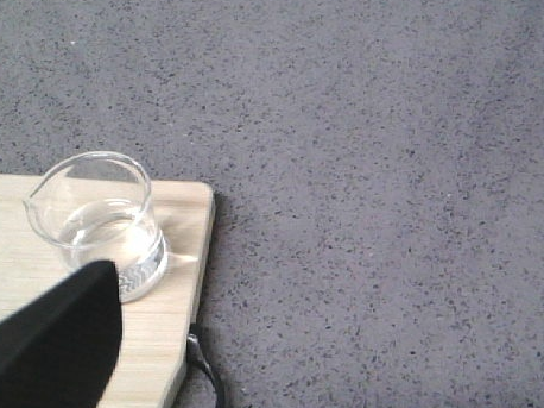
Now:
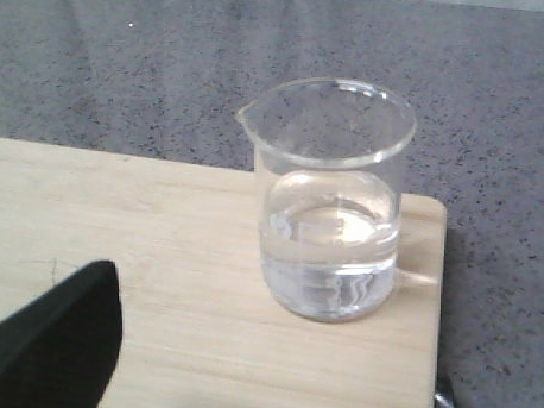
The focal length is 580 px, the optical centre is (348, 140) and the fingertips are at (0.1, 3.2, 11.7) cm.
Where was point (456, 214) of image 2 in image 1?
[230, 182]
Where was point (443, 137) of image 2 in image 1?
[229, 102]
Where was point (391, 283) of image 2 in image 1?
[164, 267]
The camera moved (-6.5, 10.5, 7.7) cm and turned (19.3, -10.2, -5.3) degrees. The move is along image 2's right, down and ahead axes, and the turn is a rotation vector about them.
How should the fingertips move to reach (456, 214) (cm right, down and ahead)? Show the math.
Same point in image 1: (230, 182)
Lens distortion: small
Corrected for the turn = (230, 182) rotated by (-19.3, 10.2, 5.3) degrees = (317, 381)
Parallax in y = 381 - 214 = 167 px
Pixels from centre = 381 - 140 = 241 px
Depth = (focal length × move down - pixels from centre × move ahead) / parallax = (580 × 10.5 - 241 × 7.7) / 167 = (6090 - 1855.7) / 167 = 4234.3 / 167 = 25.4 cm
Right of the camera = (x - centre x) × depth / focal length = (456 - 348) × 25.4 / 580 = 4.7 cm
Down from the camera = (y - centre y) × depth / focal length = (214 - 140) × 25.4 / 580 = 3.2 cm
From the fingertips = (right, down, depth) - fingertips = (4.7, 3.2, 25.4) - (0.1, 3.2, 11.7) = (4.6, 0.0, 13.7) cm
Would the fingertips close on that exact spot? no
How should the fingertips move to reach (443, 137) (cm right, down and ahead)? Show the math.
Same point in image 1: (229, 102)
Lens distortion: small
Corrected for the turn = (229, 102) rotated by (-19.3, 10.2, 5.3) degrees = (327, 294)
Parallax in y = 294 - 137 = 157 px
Pixels from centre = 294 - 140 = 154 px
Depth = (focal length × move down - pixels from centre × move ahead) / parallax = (580 × 10.5 - 154 × 7.7) / 157 = (6090 - 1185.8) / 157 = 4904.2 / 157 = 31.2 cm
Right of the camera = (x - centre x) × depth / focal length = (443 - 348) × 31.2 / 580 = 5.1 cm
Down from the camera = (y - centre y) × depth / focal length = (137 - 140) × 31.2 / 580 = -0.2 cm
From the fingertips = (right, down, depth) - fingertips = (5.1, -0.2, 31.2) - (0.1, 3.2, 11.7) = (5.0, -3.4, 19.5) cm
Would the fingertips close on that exact spot? no
